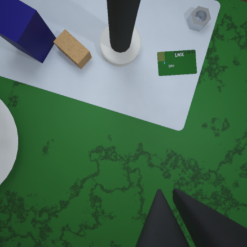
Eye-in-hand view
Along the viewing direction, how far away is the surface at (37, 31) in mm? about 276 millimetres
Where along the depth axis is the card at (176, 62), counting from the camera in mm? about 354 millimetres
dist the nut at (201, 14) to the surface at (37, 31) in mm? about 341 millimetres
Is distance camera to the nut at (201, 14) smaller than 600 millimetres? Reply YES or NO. YES
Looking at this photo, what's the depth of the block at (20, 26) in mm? about 250 millimetres
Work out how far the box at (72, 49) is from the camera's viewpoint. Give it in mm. about 313 millimetres
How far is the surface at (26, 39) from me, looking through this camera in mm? about 265 millimetres
